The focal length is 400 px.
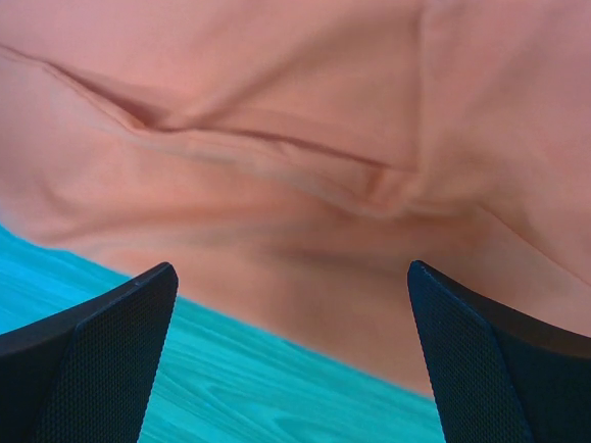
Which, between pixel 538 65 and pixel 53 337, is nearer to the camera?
pixel 53 337

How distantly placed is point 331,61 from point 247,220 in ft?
0.264

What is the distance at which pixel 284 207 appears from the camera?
0.585ft

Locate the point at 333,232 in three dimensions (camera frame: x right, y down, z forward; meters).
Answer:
(0.016, 0.005, 0.172)

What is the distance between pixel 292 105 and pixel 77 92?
126 millimetres

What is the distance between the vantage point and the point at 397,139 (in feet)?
0.486

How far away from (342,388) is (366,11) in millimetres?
166

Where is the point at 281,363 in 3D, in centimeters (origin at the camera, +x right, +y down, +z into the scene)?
(-0.7, 7.4, 20.9)

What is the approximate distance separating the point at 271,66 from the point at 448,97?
2.77 inches

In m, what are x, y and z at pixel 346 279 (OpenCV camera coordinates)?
(0.022, 0.025, 0.175)

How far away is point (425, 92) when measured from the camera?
13.9 centimetres

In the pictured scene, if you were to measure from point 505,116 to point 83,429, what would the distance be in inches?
5.82

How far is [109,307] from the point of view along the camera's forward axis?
10.1 cm

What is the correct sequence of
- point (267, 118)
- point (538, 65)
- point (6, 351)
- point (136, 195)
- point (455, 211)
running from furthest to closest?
point (136, 195)
point (267, 118)
point (455, 211)
point (538, 65)
point (6, 351)

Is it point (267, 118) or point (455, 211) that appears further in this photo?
point (267, 118)

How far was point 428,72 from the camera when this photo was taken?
0.448ft

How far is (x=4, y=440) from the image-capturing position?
69 mm

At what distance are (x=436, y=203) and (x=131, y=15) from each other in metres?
0.159

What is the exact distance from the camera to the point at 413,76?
0.139m

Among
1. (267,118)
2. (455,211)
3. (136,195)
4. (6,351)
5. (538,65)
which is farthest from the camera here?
(136,195)

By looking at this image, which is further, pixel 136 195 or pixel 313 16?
pixel 136 195

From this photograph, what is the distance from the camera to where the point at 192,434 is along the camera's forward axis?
26.1 centimetres

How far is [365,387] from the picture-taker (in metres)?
0.189
